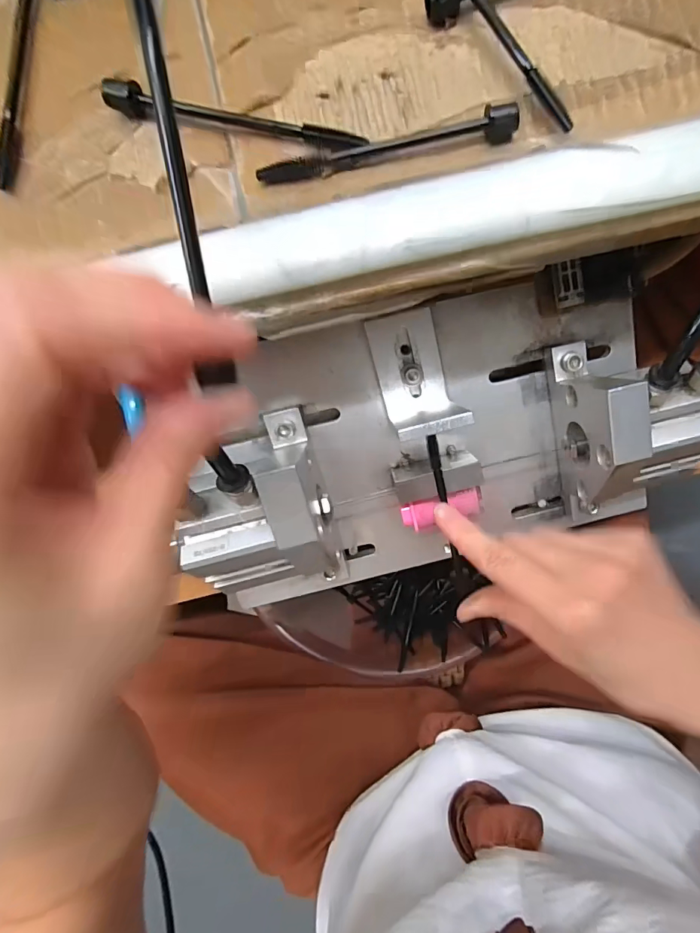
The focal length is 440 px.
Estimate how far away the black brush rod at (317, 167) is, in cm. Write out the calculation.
Edge pixels: (256, 170), (519, 120)
Physical size ≈ 10.1 cm
Size in the image = √((519 − 256)² + (170 − 120)²) = 268 px
Depth = focal length × physical size ÷ size in the image = 440 × 10.1 ÷ 268 = 16.6 cm
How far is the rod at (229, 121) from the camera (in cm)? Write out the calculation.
Edge pixels: (101, 82), (366, 144)
Physical size ≈ 10.4 cm
Size in the image = √((366 − 101)² + (144 − 82)²) = 272 px
Depth = focal length × physical size ÷ size in the image = 440 × 10.4 ÷ 272 = 16.8 cm
